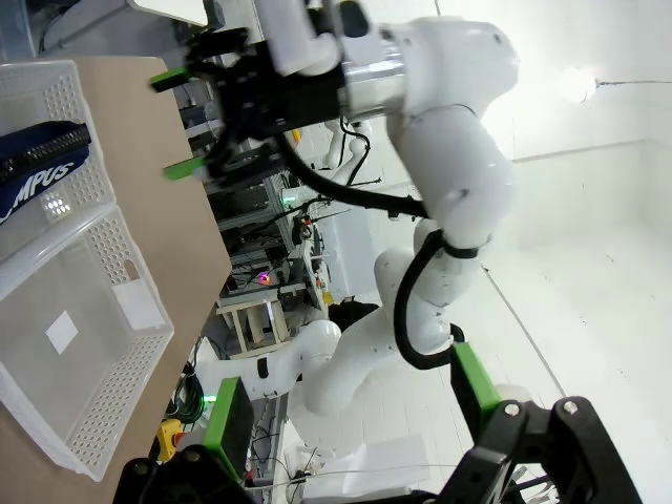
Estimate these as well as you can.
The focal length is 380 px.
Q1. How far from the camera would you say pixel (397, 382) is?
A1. about 328.3 centimeters

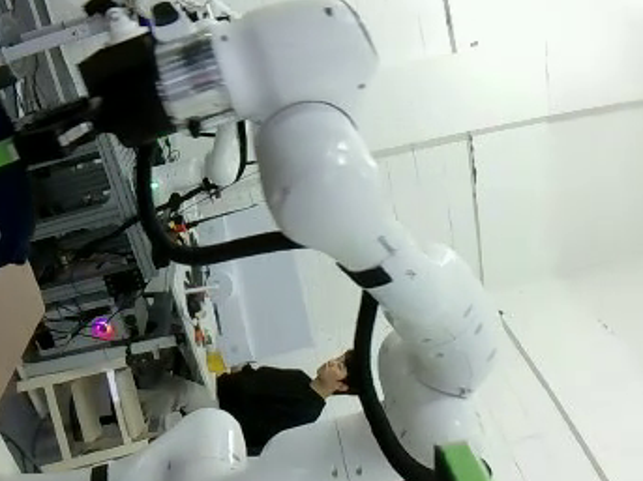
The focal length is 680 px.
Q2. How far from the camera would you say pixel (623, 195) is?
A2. about 460.3 centimeters

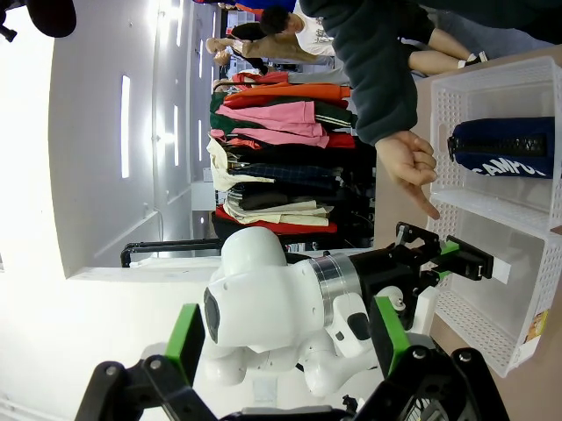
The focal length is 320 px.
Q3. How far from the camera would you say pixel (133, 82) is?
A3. about 302.5 centimeters

